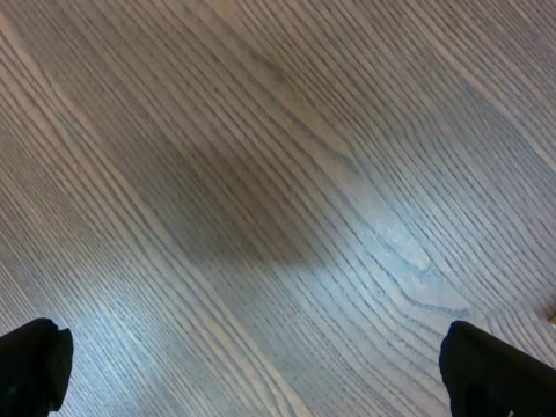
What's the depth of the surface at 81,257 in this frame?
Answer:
250 millimetres.
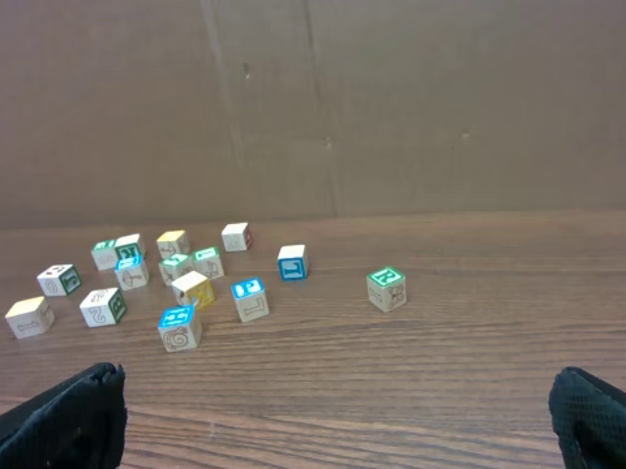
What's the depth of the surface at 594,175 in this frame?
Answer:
527 millimetres.
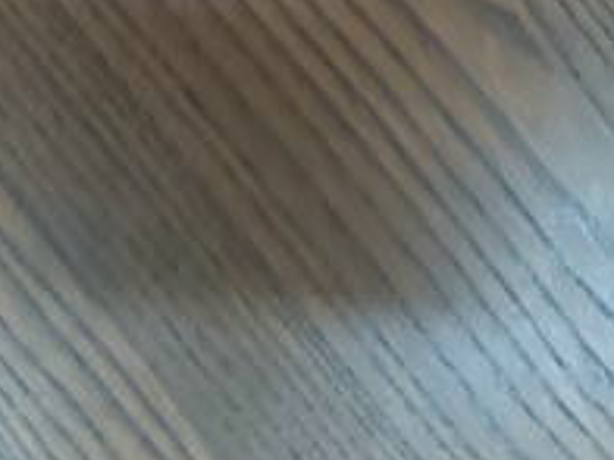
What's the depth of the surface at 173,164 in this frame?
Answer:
246 millimetres.
